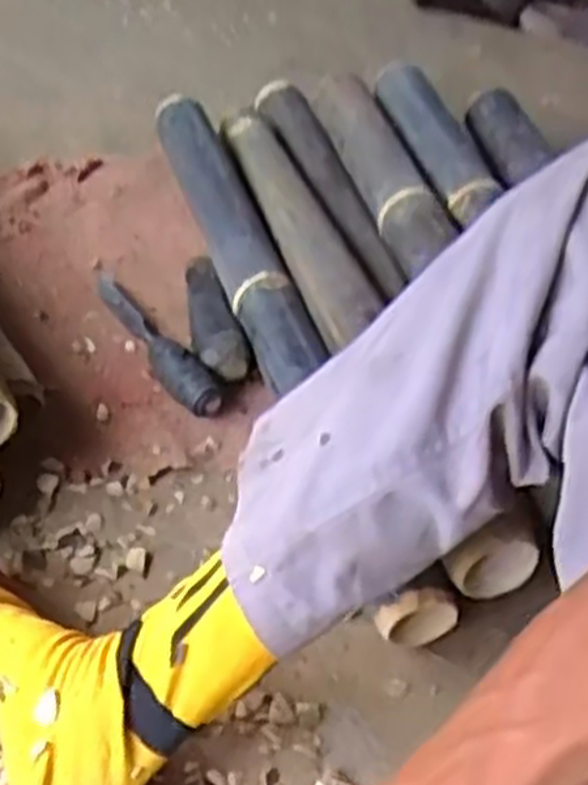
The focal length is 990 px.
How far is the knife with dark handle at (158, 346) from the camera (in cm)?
87.5
